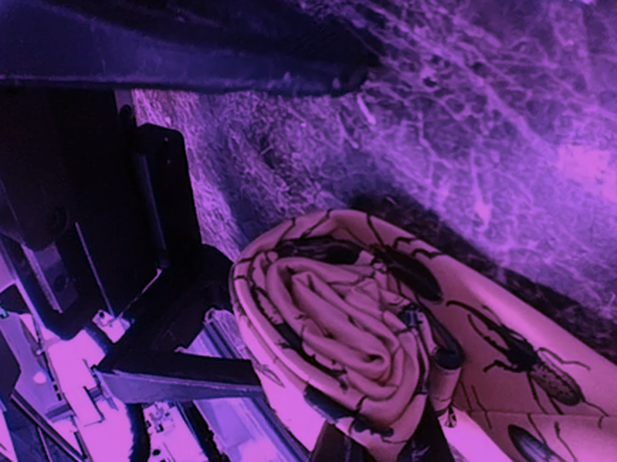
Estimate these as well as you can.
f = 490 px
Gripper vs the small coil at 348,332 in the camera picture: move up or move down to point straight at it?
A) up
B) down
A) up

